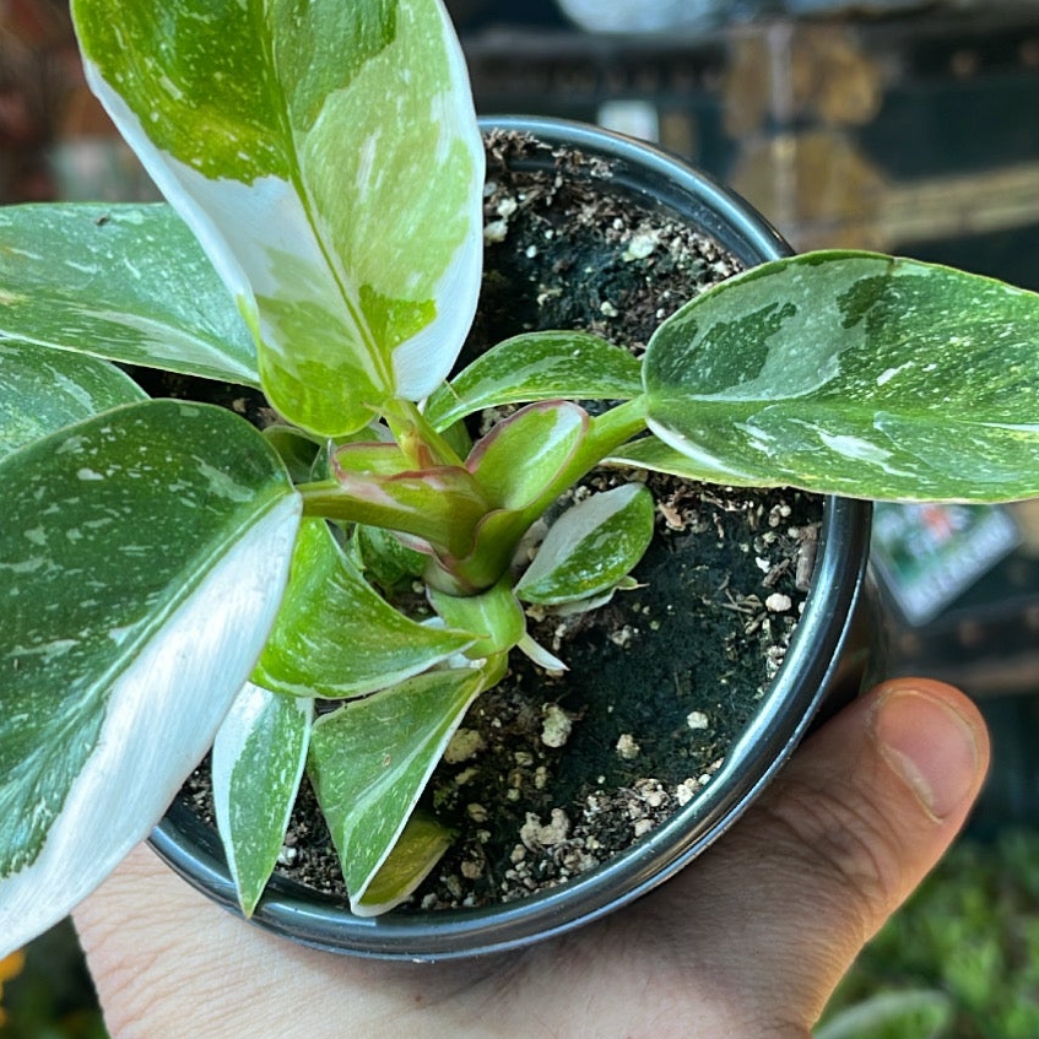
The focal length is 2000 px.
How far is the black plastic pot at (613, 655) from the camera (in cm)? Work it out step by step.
Edges: (677, 157), (317, 947)
True span ≈ 16.2 cm
Span in pixels = √((677 - 317)² + (947 - 157)²) = 868 px
Depth = focal length × true span / span in pixels = 2000 × 16.2 / 868 = 37.3 cm
